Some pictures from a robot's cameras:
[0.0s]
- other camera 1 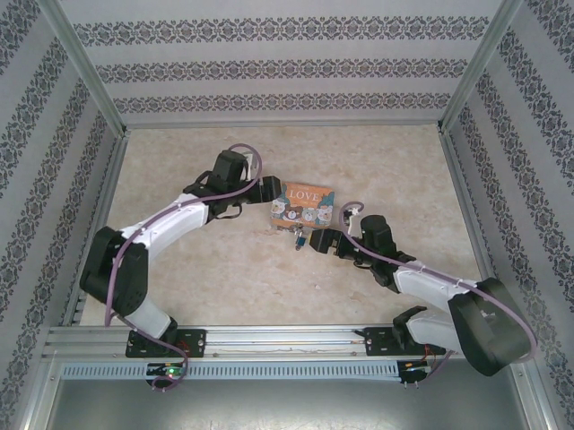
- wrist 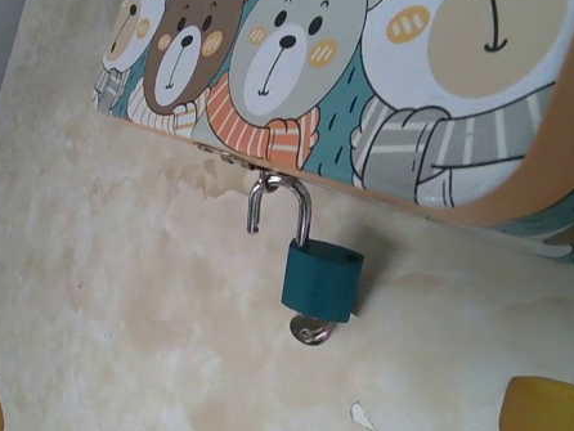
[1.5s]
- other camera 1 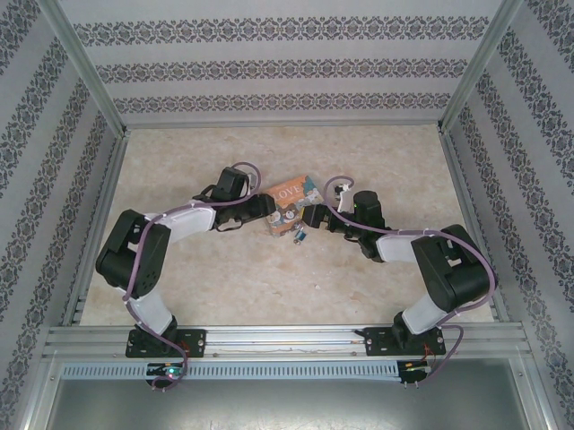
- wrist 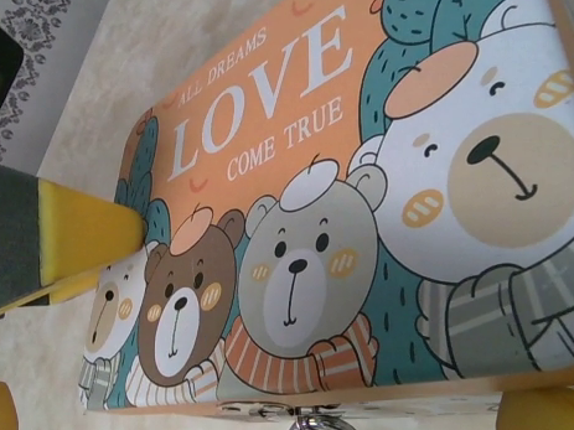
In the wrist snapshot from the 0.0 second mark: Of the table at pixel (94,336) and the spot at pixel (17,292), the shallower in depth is the table at pixel (94,336).
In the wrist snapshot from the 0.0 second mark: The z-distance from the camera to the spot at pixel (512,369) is 14 centimetres.
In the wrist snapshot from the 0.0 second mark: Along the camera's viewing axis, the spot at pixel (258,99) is 12 centimetres out.
